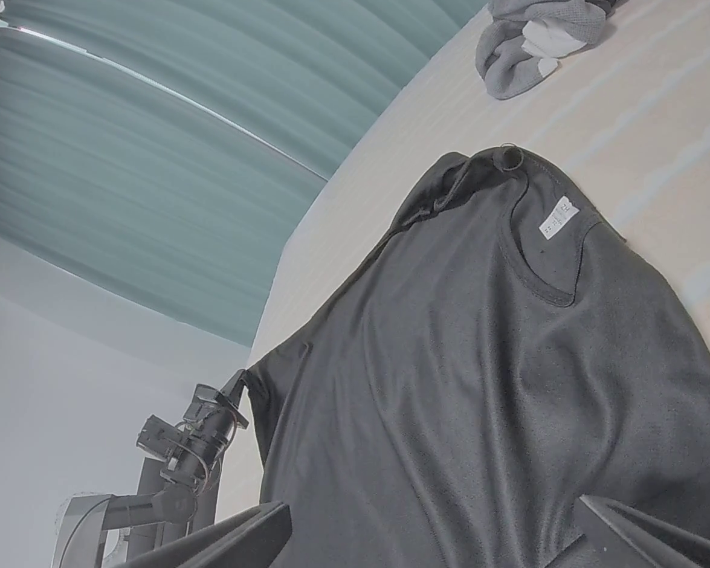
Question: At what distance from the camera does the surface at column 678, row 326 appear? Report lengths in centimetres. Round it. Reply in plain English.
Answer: The camera is separated from the surface at column 678, row 326 by 9 cm.

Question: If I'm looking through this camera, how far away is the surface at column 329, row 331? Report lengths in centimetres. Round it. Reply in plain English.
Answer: Along the camera's viewing axis, the surface at column 329, row 331 is 46 cm out.

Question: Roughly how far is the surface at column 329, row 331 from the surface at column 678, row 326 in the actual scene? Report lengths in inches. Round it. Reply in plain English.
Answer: The direct distance between the surface at column 329, row 331 and the surface at column 678, row 326 works out to 17 in.

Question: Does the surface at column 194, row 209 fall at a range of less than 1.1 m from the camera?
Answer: no

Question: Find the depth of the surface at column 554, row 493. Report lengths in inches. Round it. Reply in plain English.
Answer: From where the picture was taken, the surface at column 554, row 493 is about 4 in away.

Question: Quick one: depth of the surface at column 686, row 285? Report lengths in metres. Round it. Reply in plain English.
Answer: The camera is separated from the surface at column 686, row 285 by 0.10 m.

